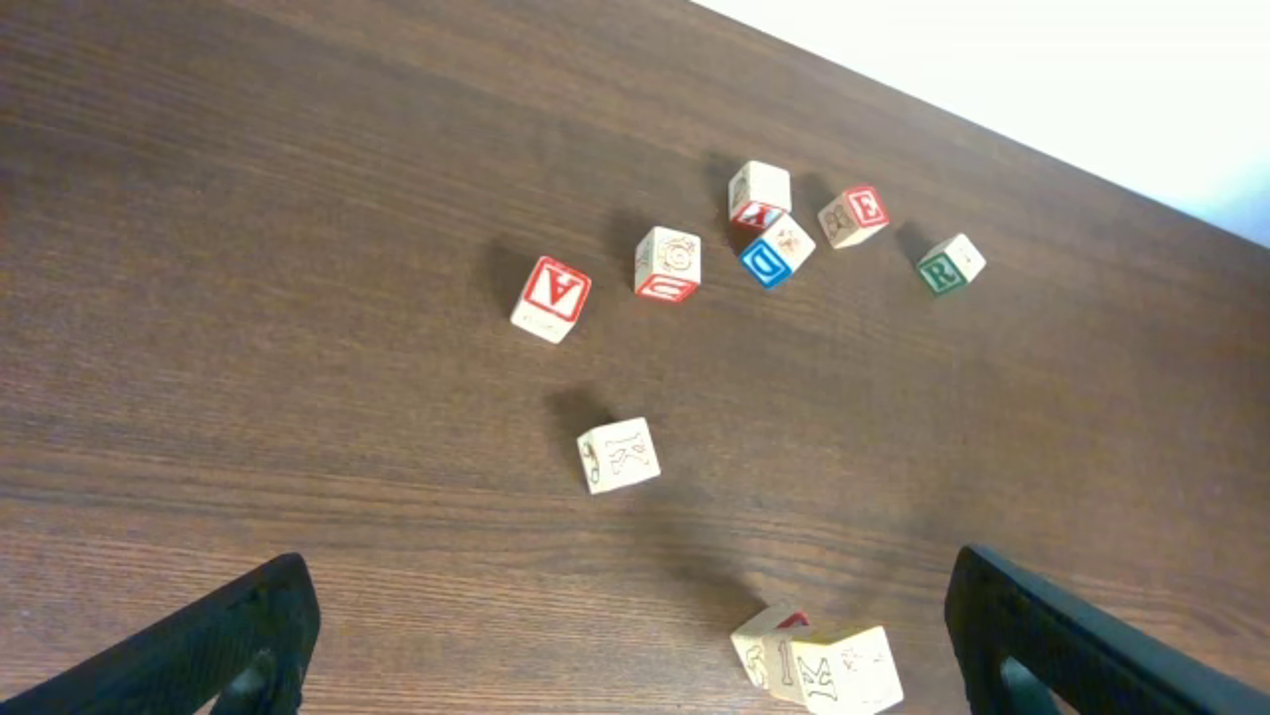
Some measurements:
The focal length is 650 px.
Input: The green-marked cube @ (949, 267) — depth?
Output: 473 mm
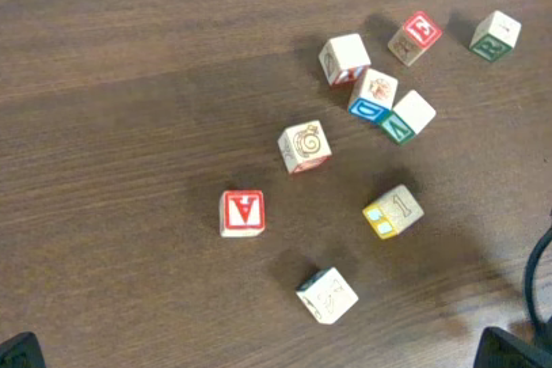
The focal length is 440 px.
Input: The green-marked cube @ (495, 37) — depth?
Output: 421 mm
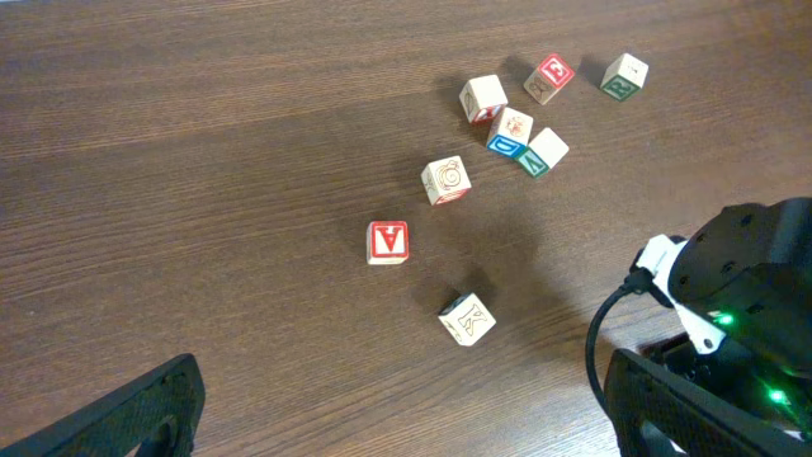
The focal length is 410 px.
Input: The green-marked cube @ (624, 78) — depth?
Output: 421 mm
